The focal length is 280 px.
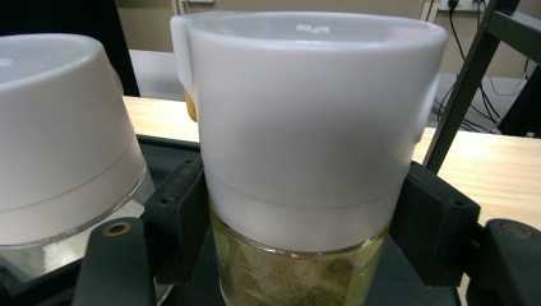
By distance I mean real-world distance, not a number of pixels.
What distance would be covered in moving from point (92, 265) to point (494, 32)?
194 millimetres

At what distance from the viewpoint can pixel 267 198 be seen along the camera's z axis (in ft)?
0.180

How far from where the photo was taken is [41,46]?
0.300 ft

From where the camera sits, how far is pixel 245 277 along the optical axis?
7.2cm

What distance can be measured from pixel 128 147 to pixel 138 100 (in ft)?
1.071

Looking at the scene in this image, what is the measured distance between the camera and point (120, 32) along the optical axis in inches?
44.94

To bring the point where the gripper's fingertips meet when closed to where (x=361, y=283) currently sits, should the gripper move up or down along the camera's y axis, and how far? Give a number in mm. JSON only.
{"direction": "down", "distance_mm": 30}

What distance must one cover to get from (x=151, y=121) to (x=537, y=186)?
394 millimetres

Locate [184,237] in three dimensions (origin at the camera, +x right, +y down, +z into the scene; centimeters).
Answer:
(-2.1, 2.1, 6.7)

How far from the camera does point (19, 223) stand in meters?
0.082

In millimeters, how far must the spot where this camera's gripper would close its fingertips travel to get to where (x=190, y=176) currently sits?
47

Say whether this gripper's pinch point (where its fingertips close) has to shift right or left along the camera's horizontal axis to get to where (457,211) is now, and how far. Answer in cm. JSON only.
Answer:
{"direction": "right", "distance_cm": 3.4}

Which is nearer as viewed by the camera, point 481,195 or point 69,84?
point 69,84

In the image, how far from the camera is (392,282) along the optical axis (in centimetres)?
15.9

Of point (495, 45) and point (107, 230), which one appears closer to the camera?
point (107, 230)

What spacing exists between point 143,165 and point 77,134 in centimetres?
3.4

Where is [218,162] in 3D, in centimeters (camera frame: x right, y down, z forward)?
(-1.1, 0.2, 5.8)

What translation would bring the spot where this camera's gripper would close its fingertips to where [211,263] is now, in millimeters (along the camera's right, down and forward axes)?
(-45, 61, 56)

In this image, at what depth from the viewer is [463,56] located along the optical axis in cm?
125.6

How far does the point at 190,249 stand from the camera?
72 millimetres

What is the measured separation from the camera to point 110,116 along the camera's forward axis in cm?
9.0

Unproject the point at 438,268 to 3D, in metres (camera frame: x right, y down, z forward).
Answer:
(0.042, 0.029, 0.068)

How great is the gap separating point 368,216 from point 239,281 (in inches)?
1.55

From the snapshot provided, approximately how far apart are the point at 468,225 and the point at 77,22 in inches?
51.27

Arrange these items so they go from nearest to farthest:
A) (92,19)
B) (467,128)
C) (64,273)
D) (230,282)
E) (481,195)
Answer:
(64,273) < (230,282) < (481,195) < (92,19) < (467,128)

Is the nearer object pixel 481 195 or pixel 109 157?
pixel 109 157

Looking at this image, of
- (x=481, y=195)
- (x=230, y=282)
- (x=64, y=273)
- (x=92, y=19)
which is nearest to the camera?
(x=64, y=273)
